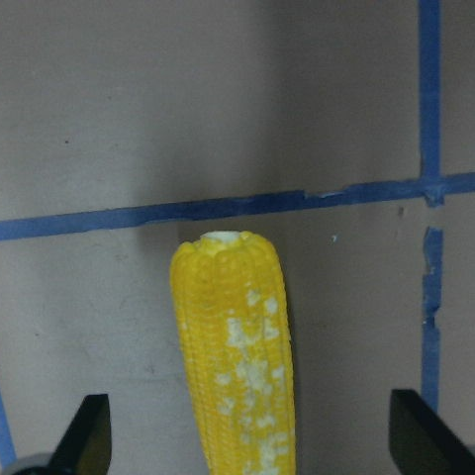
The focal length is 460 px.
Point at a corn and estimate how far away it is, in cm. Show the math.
Location: (226, 276)
Endpoints: (184, 362), (290, 348)
Size in the image = √((290 − 184)² + (362 − 348)²) = 107 px
True size ≈ 4.8 cm
Depth = focal length × true size ÷ size in the image = 460 × 4.8 ÷ 107 = 20.6 cm
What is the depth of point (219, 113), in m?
0.213
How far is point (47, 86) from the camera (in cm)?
20.8
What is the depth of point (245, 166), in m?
0.220
